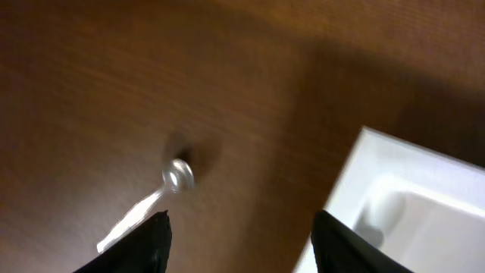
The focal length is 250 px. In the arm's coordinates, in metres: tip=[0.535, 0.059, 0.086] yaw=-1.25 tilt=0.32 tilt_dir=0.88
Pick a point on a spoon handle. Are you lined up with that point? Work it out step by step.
Spoon handle: pixel (139, 212)
Going straight down, the gripper lands at: (263, 159)
Offset right in the picture ≈ -0.108 m
Offset up in the picture ≈ -0.056 m
Picture right, in the arm's axes = (cos(yaw), sin(yaw)) = (cos(-1.25), sin(-1.25)) = (0.315, -0.949)
Picture up, in the arm's axes = (-sin(yaw), cos(yaw)) = (0.949, 0.315)
Move = offset right · picture right + offset up · picture up = -0.108 · (0.315, -0.949) + (-0.056) · (0.949, 0.315) = (-0.087, 0.085) m
New position = tip + move = (0.535, 0.059) + (-0.087, 0.085) = (0.448, 0.144) m
Length of the move = √((-0.087)² + 0.085²) = 0.122 m
Lined up (within 0.02 m)? 0.122 ≥ 0.02, so no
